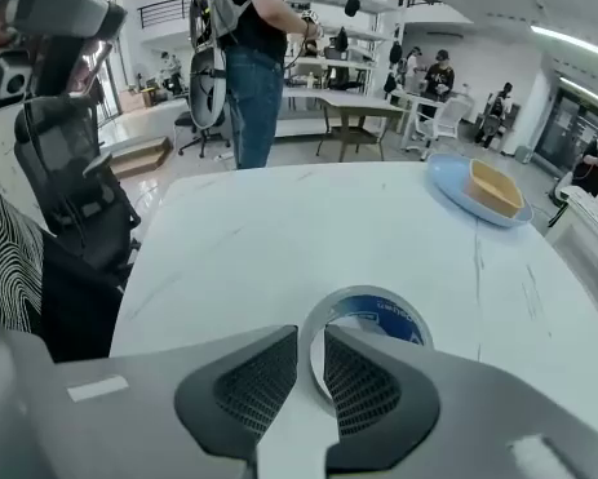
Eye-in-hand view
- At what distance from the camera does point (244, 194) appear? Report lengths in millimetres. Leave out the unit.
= 294
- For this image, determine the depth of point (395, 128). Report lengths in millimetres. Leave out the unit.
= 2920
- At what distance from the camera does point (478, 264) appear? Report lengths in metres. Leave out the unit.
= 0.205
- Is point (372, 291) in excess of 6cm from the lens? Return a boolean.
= True
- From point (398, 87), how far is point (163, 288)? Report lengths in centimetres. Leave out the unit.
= 335.2
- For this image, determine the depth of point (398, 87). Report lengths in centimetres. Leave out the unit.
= 214.0
